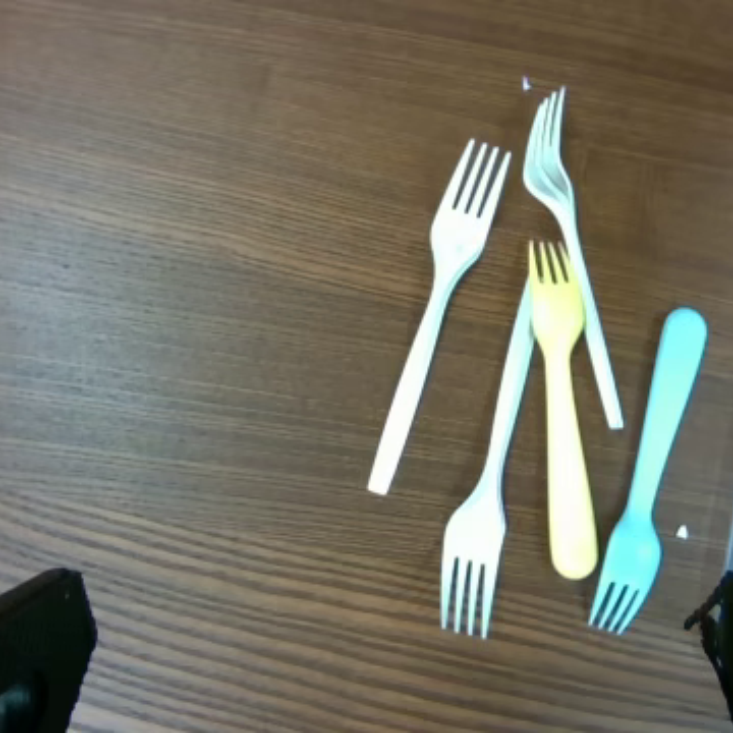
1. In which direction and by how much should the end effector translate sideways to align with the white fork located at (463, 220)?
1.1 in to the right
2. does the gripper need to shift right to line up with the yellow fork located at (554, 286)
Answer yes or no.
yes
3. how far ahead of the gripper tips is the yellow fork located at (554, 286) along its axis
9.0 in
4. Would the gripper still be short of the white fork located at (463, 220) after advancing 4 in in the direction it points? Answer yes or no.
yes
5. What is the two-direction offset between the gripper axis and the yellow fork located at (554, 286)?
2.8 in to the right / 1.3 in down
